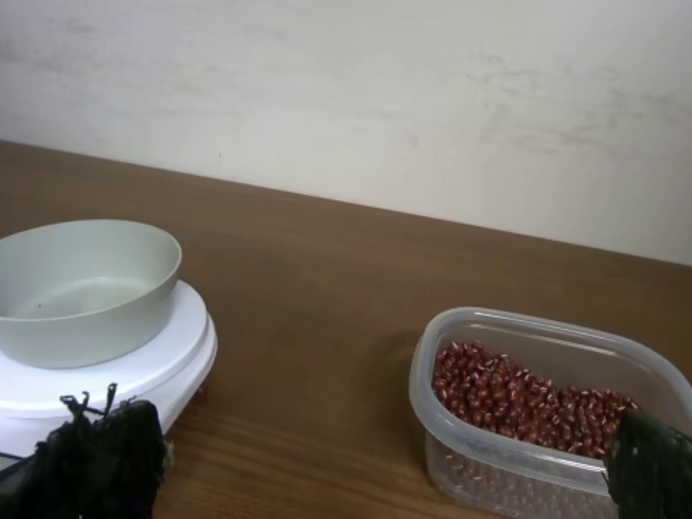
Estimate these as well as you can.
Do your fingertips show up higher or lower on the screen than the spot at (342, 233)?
The fingertips are lower in the photo.
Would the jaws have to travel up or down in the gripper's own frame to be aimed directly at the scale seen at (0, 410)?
The gripper should go down.
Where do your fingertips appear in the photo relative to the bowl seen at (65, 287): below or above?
In the photo, the fingertips are below the bowl seen at (65, 287).
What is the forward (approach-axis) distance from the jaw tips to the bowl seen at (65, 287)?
Approximately 21.8 centimeters.
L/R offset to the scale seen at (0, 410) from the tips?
It comes to 21.3 centimeters left.
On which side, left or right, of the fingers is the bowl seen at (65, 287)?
I'd say left.
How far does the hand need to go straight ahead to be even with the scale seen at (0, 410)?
About 12.0 centimeters.
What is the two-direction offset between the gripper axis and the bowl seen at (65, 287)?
Move the gripper 23.4 centimeters left and 8.5 centimeters down.
